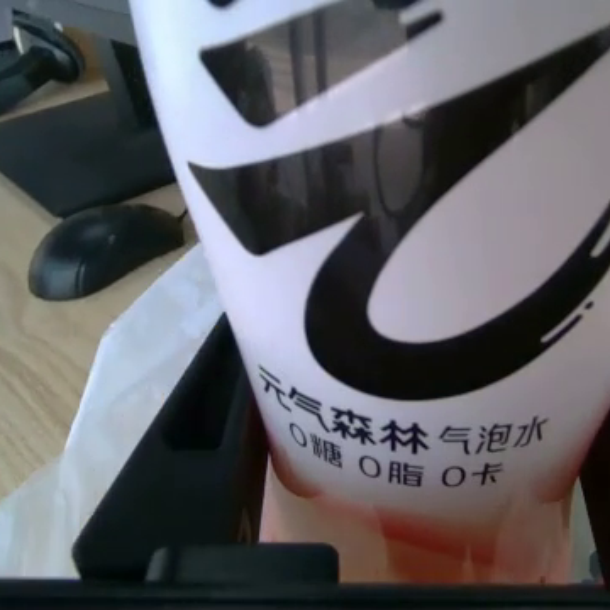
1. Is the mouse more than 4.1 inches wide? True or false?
false
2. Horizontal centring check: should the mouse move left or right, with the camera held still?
right
